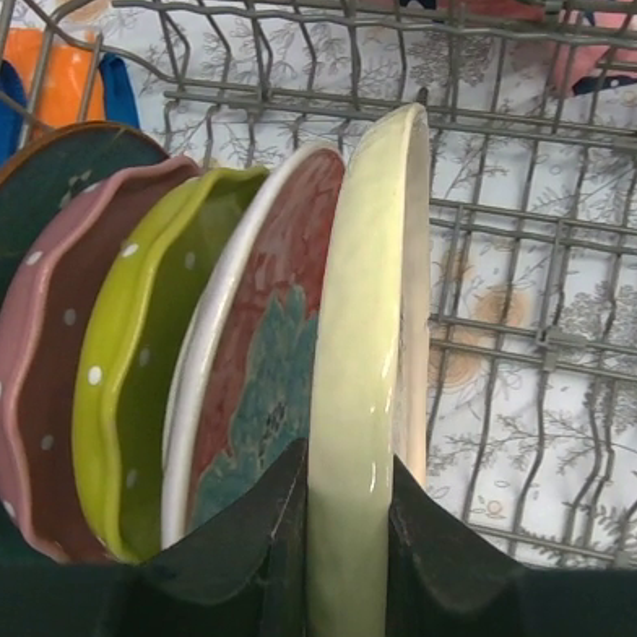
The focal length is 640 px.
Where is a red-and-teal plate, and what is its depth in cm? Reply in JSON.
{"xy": [267, 340], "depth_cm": 28.9}
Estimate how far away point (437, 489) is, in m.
0.375
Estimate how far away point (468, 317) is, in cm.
38.0
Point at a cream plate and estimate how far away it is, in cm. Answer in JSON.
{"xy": [369, 389], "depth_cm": 10.4}
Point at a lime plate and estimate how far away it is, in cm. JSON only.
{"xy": [142, 356], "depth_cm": 20.9}
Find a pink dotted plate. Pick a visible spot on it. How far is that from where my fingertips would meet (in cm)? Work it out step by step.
Where the fingertips would meet: pixel (342, 455), depth ~ 14.9 cm
Pink dotted plate: pixel (44, 364), depth ~ 21.5 cm
Ahead = object depth - fingertip depth = 21.5 - 14.9 = 6.6 cm
Right of the fingertips ~ -10.2 cm
Down from the fingertips ~ -2.2 cm
Distance = sqrt(ahead**2 + right**2 + down**2) = sqrt(6.6**2 + (-10.2)**2 + (-2.2)**2) = 12.3 cm
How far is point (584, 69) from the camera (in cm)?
36.1
